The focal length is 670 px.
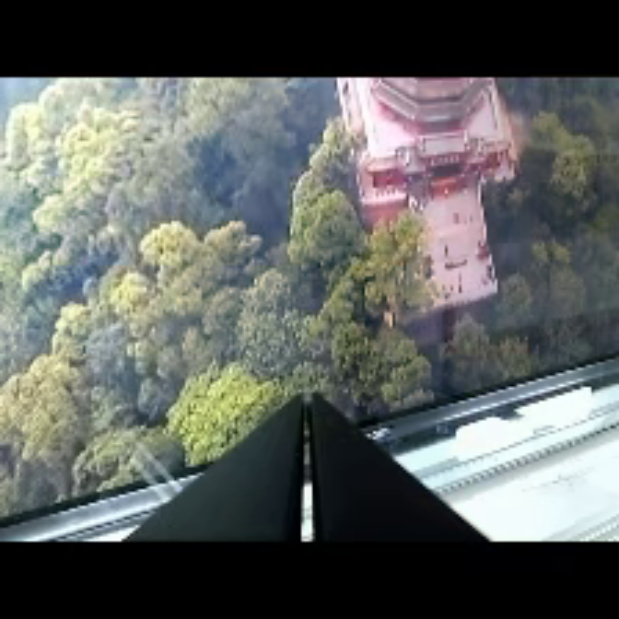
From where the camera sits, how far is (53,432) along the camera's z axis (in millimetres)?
299

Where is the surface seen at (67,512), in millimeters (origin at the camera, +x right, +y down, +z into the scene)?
(-106, 93, 319)

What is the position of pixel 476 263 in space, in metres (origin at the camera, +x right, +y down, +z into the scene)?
(0.120, -0.036, 0.423)

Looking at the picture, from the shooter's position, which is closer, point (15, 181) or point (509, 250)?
point (15, 181)

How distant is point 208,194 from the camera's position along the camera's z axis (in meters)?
0.310

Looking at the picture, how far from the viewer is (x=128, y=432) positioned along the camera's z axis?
1.044 feet

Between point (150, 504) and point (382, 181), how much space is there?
0.691ft

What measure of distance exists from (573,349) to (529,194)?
0.468 ft

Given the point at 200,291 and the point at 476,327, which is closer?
the point at 200,291

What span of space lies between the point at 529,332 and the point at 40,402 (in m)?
0.335

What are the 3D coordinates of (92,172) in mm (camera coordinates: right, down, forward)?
(-82, -62, 277)

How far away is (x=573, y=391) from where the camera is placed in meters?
0.528

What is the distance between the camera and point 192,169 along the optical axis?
0.990 feet

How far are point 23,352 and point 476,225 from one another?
27.5 cm

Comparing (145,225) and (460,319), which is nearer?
(145,225)

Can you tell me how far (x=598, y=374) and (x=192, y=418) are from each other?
1.193ft

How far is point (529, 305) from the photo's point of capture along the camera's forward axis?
0.464 m

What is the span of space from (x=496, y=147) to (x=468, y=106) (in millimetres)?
37

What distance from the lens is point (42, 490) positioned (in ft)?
0.999

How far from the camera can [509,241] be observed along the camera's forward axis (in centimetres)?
43.5

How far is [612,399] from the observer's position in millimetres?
558
